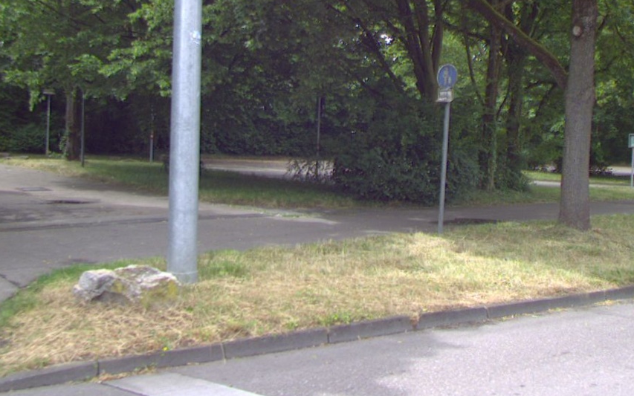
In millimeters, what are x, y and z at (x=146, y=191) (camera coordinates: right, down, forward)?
(-4423, -177, 18863)

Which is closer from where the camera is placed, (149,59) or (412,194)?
(149,59)

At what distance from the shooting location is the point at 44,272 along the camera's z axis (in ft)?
24.5

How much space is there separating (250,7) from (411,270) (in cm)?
739

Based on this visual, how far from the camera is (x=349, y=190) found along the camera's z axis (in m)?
19.5

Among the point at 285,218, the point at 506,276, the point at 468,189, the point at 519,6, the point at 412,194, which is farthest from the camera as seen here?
the point at 519,6

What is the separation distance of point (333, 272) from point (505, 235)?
493 cm

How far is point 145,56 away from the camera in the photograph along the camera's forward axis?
19957 millimetres

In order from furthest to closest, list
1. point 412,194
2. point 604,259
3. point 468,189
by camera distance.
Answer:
point 468,189, point 412,194, point 604,259

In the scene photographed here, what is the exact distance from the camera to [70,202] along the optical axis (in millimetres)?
14911

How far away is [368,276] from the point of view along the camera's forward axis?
8.09 meters

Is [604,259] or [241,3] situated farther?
[241,3]

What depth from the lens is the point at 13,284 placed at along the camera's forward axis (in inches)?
283

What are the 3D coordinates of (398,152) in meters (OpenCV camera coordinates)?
(2.15, -1.16, 19.56)

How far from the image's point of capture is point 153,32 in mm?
18119

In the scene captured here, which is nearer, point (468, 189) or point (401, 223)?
point (401, 223)

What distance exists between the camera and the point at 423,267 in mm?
9038

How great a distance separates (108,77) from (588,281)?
14193 mm

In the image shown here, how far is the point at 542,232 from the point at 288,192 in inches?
317

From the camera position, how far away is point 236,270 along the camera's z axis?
26.2 ft

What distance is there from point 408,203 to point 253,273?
1148 centimetres

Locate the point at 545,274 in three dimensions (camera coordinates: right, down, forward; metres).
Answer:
(2.65, 0.85, 8.82)

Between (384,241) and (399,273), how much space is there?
233 centimetres
